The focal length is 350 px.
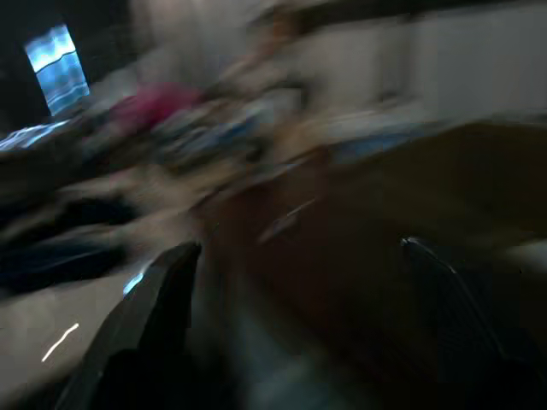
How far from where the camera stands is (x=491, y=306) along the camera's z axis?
2.79 inches

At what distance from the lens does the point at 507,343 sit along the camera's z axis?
0.063 metres

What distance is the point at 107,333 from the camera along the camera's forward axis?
2.72 inches

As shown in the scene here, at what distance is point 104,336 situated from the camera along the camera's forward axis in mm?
69

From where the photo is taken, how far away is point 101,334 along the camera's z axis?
0.070 m

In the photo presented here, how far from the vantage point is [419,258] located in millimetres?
98

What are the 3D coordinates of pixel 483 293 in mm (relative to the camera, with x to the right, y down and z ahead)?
(45, 20, 74)

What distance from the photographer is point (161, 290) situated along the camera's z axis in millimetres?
81

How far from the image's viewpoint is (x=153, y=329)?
73 millimetres

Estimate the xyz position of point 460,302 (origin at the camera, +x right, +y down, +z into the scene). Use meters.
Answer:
(0.040, 0.022, 0.075)

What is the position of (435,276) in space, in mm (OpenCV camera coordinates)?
(41, 19, 87)

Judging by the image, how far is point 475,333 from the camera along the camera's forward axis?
68 mm
